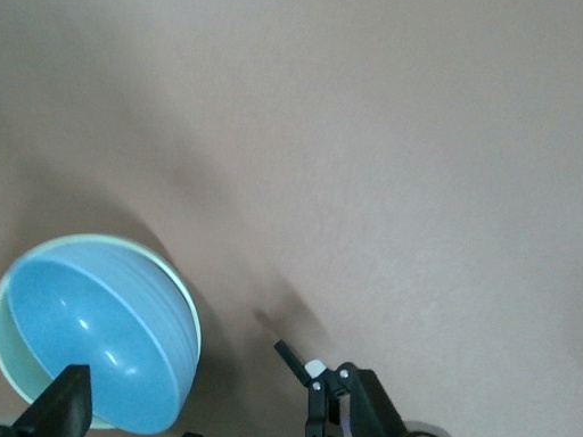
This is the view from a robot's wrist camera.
Work out how far the blue bowl at <104, 340> is from the camera's viewpoint. Use inches.

11.6

Would lining up on the stacked green bowl at <16, 356> mean heading right?

no

Left of the end effector or right of it, where's the blue bowl at <104, 340>?

left

